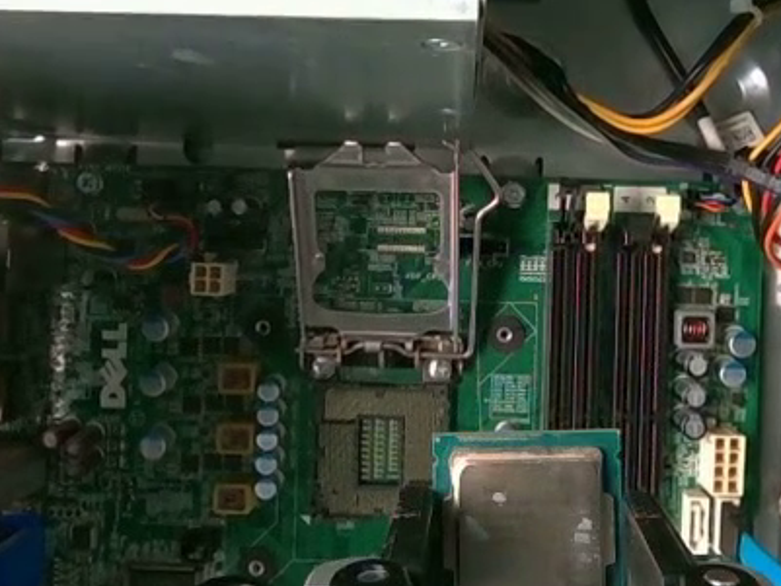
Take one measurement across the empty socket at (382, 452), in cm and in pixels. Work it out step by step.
Actual size ~ 4.0 cm
Edges: (382, 386), (382, 514)
Size in the image = 514 - 386 = 128 px
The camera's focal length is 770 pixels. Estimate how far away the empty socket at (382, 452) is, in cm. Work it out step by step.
Distance = focal length * actual size / size in the image = 770 * 4.0 / 128 = 24.1 cm
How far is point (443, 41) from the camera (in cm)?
11.1
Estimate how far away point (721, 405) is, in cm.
23.8
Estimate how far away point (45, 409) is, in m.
0.235
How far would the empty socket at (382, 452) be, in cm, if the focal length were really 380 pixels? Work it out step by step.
Distance = focal length * actual size / size in the image = 380 * 4.0 / 128 = 11.9 cm
